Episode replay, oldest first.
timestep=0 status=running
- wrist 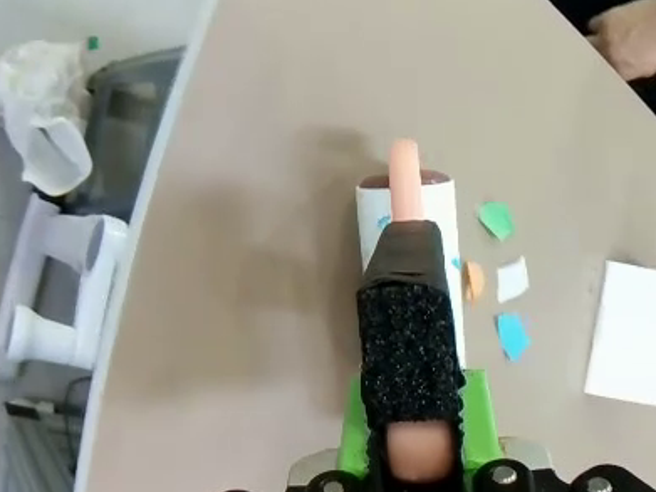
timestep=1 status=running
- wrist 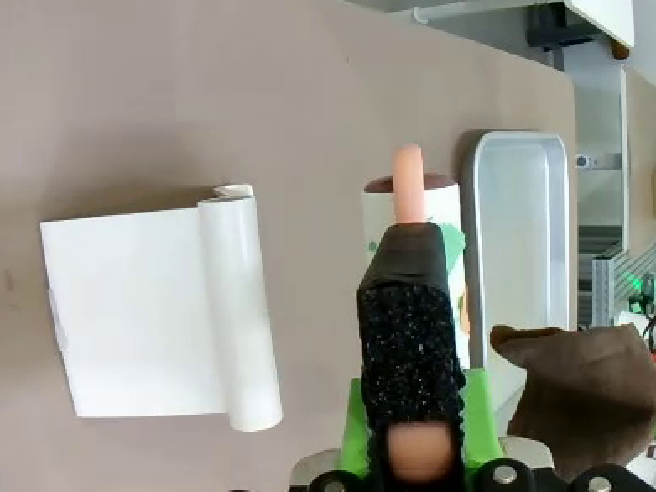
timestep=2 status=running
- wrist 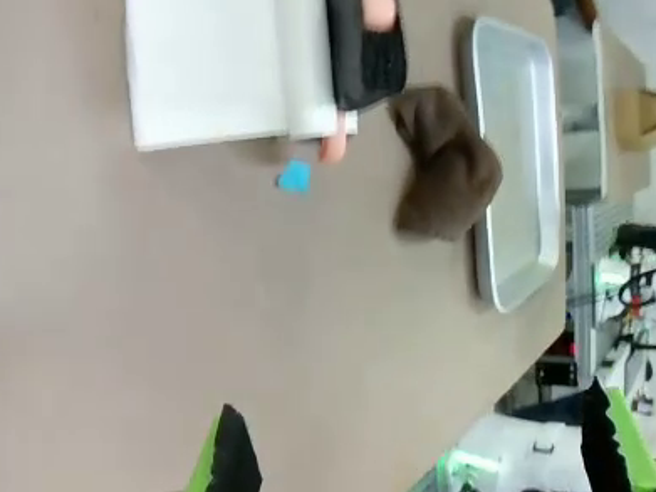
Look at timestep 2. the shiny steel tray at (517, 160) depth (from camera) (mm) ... 811
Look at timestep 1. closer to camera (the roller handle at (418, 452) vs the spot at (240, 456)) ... roller handle at (418, 452)
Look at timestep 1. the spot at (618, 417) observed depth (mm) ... 430
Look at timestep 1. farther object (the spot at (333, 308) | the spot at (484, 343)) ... spot at (484, 343)
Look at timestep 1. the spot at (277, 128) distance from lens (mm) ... 402
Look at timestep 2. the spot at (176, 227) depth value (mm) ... 345
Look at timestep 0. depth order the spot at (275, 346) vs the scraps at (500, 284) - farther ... scraps at (500, 284)
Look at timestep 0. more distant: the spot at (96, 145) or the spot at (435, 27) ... spot at (96, 145)
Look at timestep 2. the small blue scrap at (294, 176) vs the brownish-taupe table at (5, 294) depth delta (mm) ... 169
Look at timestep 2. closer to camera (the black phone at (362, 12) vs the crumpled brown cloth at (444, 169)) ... black phone
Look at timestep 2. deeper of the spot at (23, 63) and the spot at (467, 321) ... spot at (467, 321)
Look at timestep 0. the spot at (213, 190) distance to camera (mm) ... 237
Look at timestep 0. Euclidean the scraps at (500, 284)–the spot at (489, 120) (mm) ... 97
